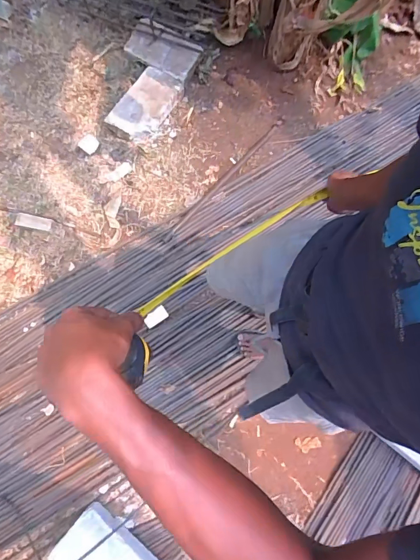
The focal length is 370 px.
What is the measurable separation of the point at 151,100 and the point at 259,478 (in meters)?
1.75

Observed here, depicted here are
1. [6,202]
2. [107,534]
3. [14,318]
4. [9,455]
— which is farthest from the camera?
[6,202]

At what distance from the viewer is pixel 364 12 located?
54.96 inches

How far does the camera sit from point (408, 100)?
1833mm

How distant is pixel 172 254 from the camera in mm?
1626

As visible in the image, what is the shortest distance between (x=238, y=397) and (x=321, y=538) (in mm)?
590

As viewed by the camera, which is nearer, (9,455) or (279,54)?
(9,455)

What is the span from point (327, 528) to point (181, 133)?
1801 mm

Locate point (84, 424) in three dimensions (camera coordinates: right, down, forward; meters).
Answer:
(-0.099, 0.114, 0.292)

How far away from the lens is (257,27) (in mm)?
1685

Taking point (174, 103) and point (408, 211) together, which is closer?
point (408, 211)

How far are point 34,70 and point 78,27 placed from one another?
1.134 feet

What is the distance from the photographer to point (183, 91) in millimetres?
1806

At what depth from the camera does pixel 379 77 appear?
1.83 metres

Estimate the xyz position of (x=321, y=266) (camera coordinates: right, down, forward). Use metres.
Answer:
(0.144, -0.018, 0.482)

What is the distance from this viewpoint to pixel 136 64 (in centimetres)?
186.4

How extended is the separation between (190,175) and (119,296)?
667 millimetres

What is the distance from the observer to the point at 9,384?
148.8 centimetres

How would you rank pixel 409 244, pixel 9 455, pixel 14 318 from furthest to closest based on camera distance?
pixel 14 318
pixel 9 455
pixel 409 244

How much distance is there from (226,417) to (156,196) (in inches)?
40.80

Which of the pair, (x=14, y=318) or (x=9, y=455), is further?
(x=14, y=318)

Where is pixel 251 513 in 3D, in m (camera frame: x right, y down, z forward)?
(0.033, 0.188, 0.298)

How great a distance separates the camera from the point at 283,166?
1.75m
